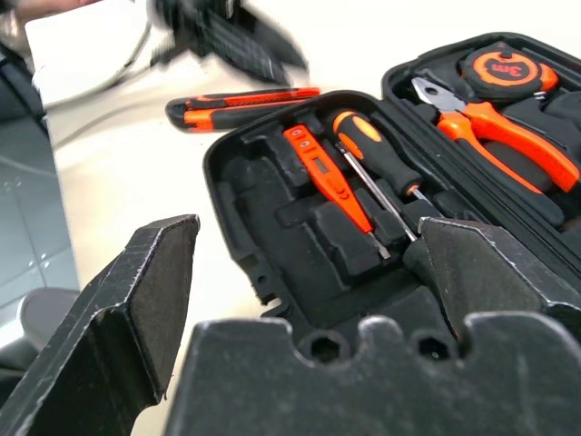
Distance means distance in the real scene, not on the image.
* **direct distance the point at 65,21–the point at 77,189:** 0.339 metres
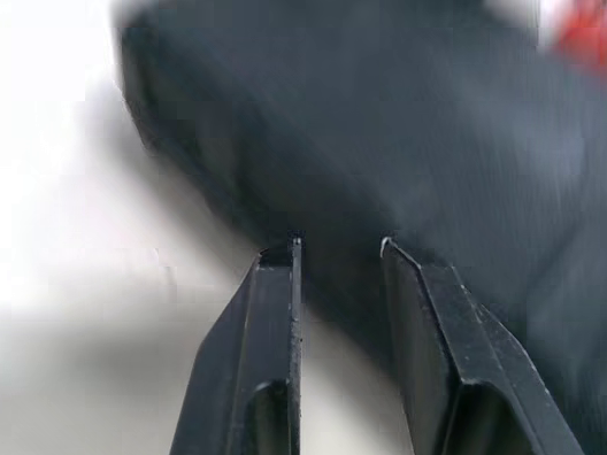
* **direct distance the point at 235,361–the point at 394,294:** 0.036 metres
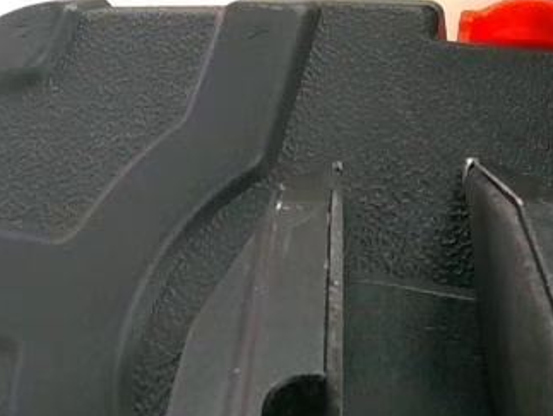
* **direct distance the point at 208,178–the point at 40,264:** 0.028 metres
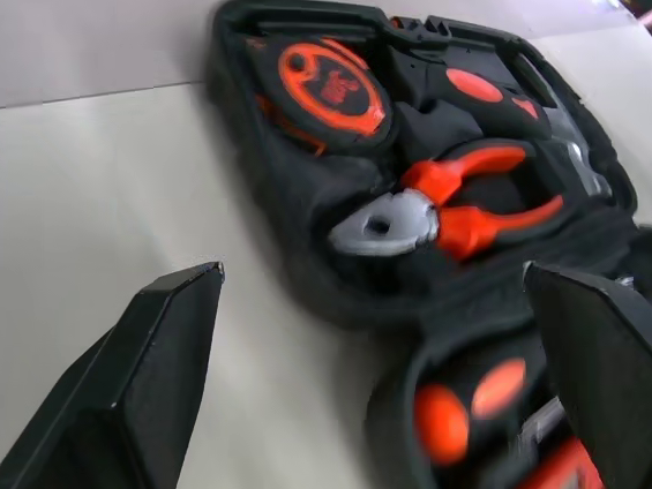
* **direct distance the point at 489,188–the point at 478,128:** 0.032 metres
